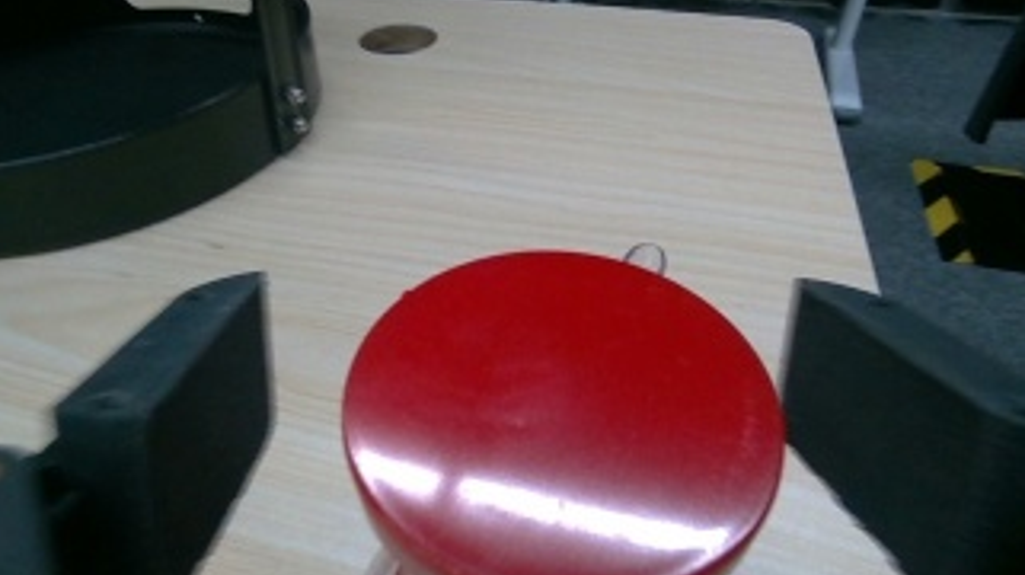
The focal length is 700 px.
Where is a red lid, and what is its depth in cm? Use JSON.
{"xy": [566, 432], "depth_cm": 6.6}
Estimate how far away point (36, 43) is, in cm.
44.1
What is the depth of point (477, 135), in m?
0.343
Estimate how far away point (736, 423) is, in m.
0.058
